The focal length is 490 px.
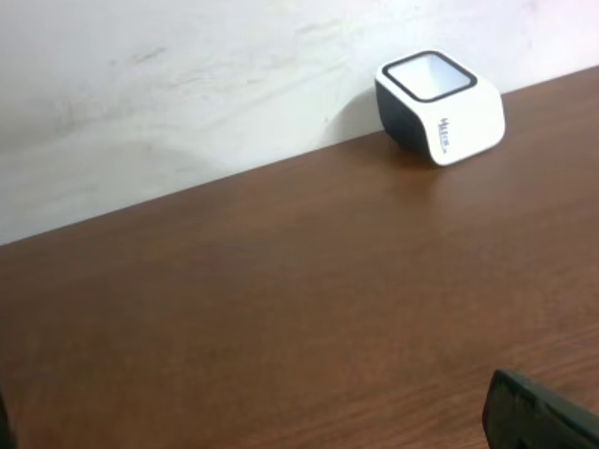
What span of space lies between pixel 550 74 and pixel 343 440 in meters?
0.575

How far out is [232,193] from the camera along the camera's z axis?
58.9 centimetres

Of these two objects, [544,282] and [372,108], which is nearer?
[544,282]

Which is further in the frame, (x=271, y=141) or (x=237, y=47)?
(x=271, y=141)

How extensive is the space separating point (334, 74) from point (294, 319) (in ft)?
1.138

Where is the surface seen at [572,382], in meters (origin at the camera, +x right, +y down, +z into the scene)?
(0.150, 0.087, 0.283)

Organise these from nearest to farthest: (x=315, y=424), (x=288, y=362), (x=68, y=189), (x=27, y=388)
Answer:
(x=315, y=424), (x=288, y=362), (x=27, y=388), (x=68, y=189)

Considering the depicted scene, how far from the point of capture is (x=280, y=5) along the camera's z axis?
554mm

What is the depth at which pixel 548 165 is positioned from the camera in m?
0.484

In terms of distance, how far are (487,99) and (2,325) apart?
1.753ft

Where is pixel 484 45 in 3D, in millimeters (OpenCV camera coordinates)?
(225, -220, 623)

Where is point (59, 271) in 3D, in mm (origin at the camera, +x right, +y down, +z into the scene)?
(-269, 53, 519)

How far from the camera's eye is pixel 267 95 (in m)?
0.597

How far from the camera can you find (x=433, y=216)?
0.453 meters

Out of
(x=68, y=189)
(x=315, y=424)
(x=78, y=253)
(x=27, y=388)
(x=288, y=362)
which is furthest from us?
(x=68, y=189)

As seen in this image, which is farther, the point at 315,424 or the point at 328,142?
the point at 328,142

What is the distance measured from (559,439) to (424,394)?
0.232 m

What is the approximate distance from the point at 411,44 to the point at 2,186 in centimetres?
53.9

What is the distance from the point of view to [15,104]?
543 millimetres

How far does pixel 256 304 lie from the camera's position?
0.398 m

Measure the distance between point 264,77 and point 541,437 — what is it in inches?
21.87

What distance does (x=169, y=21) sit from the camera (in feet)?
1.767

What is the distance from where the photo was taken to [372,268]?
0.408 m
